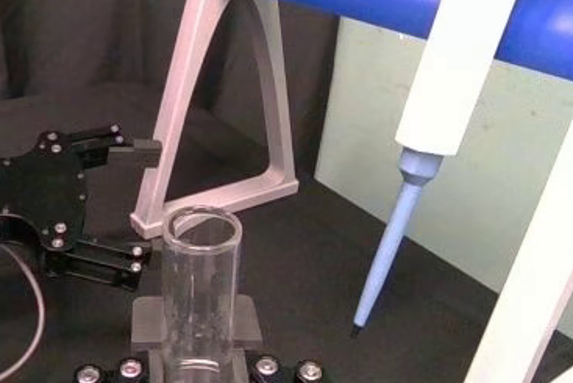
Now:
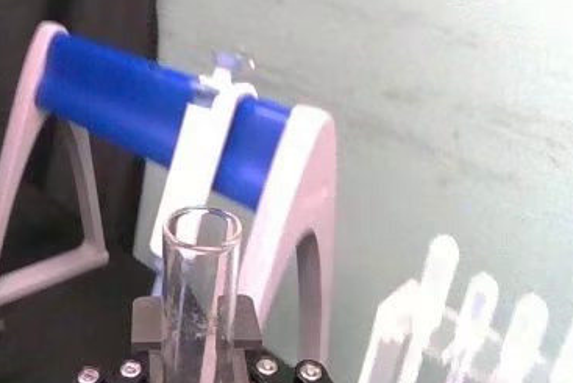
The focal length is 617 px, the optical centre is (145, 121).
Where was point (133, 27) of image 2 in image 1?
out of view
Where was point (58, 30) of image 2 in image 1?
out of view
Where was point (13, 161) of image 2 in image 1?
[189, 56]
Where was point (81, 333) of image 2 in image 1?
[271, 271]
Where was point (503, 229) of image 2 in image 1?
out of view
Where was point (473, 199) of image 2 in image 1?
out of view
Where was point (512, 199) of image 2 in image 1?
out of view
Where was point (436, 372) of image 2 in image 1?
out of view
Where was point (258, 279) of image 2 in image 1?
out of view
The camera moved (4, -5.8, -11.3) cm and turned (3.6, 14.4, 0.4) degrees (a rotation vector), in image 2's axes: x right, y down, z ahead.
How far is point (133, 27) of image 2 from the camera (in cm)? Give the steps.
Same point in image 1: out of view, so can't triangulate
Estimated depth: about 102.0 cm
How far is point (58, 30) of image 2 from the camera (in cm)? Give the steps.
Same point in image 1: out of view, so can't triangulate
Estimated depth: about 56.0 cm
